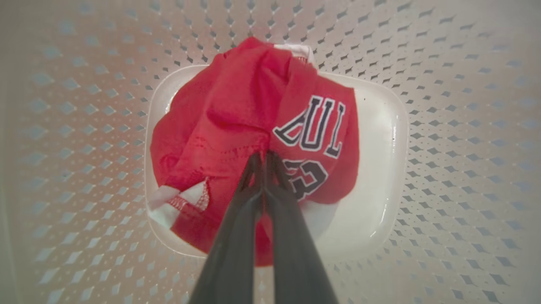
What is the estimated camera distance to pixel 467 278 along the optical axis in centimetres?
15.0

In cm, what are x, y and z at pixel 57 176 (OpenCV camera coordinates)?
(-11.2, 1.6, 10.7)

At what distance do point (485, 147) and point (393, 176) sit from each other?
0.086m

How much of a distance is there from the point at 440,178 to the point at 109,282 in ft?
0.920

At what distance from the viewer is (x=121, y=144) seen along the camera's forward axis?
14.7 cm

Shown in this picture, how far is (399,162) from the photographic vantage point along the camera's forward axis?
0.220 m

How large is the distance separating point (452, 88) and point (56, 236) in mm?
283

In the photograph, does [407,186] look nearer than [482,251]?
No

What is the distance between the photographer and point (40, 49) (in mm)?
83

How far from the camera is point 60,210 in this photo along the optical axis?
11.2cm

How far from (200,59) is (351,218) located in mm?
219

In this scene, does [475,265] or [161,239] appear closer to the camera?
[475,265]

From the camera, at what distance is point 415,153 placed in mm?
209

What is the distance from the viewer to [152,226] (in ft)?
0.627

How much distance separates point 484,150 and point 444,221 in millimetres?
70

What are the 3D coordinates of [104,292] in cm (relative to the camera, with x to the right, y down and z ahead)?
(-11.1, 9.9, 13.4)

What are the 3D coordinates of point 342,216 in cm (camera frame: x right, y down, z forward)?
(8.0, 7.7, 22.7)

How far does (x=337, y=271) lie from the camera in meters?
0.210

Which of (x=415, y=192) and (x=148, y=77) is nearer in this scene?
(x=148, y=77)

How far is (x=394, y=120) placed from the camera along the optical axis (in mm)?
214

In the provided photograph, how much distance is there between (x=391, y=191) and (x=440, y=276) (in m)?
0.084
